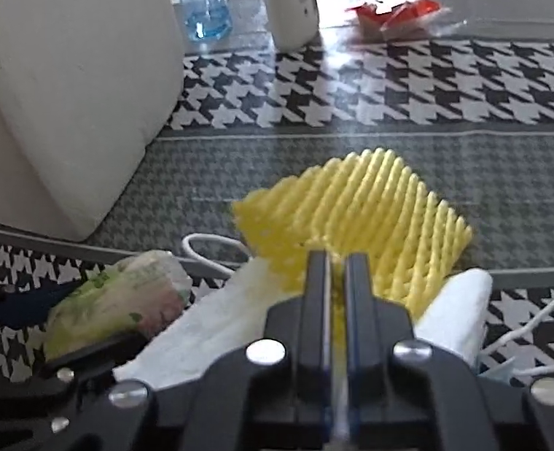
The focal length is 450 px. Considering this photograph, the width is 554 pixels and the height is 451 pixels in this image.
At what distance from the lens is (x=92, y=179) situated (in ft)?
0.85

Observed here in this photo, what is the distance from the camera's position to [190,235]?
0.25 m

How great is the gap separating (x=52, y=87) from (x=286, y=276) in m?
0.17

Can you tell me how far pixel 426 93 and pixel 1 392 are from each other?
1.004ft

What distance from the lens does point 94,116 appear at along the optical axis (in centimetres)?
25.2

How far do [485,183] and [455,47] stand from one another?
15.9 cm

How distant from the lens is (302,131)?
29.3 centimetres

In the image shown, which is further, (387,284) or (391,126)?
(391,126)

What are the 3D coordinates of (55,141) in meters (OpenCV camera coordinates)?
(-0.125, -0.041, 0.225)

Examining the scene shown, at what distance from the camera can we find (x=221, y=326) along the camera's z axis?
13.9cm

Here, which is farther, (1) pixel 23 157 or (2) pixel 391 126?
(2) pixel 391 126

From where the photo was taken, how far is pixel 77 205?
0.25 meters

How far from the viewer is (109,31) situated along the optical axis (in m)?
0.25

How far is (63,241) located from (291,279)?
200mm

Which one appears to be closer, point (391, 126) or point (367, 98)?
point (391, 126)

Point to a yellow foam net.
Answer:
(356, 206)

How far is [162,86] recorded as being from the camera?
321 millimetres

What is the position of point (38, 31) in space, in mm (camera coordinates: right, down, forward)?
(-130, -94, 196)
